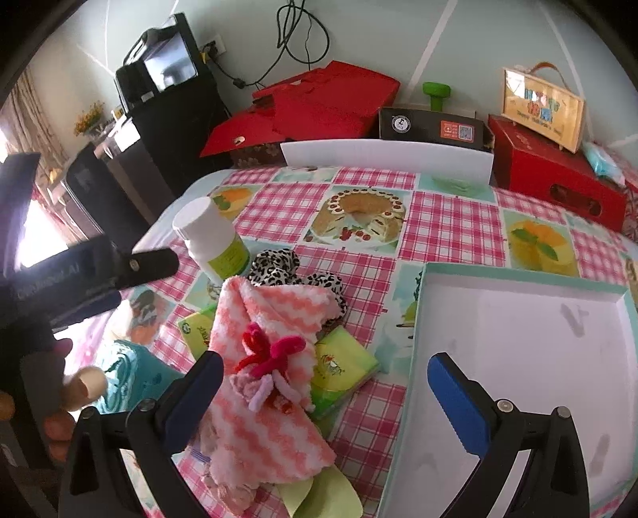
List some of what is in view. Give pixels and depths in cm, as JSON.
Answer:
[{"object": "red-and-pink pipe-cleaner bow", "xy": [271, 359], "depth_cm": 13.3}, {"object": "leopard-print scrunchie", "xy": [279, 265], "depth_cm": 21.5}, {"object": "pink-and-white zigzag towel", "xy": [271, 445], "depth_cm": 12.0}, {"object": "white board", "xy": [387, 159], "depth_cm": 37.9}, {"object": "empty white tray", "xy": [518, 359], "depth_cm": 15.2}]

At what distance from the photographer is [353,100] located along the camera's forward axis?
36.6cm

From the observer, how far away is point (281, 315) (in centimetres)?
18.0

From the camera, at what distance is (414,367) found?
0.172m

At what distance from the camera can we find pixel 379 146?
368 mm

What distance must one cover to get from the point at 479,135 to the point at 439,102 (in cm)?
25.7

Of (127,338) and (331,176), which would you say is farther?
(331,176)

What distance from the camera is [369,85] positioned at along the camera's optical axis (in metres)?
0.408

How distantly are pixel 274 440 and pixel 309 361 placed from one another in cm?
5.6

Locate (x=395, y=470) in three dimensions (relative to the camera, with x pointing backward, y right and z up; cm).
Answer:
(-13.1, 5.1, -13.5)

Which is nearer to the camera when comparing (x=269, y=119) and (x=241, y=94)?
(x=269, y=119)

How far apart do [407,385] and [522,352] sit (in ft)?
0.364

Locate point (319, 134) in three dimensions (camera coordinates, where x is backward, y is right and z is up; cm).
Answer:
(-40.8, -0.8, 27.9)

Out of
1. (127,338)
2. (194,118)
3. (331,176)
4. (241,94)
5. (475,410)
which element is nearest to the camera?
(475,410)

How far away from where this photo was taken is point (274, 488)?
14.4 centimetres

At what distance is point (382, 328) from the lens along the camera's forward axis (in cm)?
20.7

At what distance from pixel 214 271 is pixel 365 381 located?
190 millimetres

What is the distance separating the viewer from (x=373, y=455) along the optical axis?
14.5cm
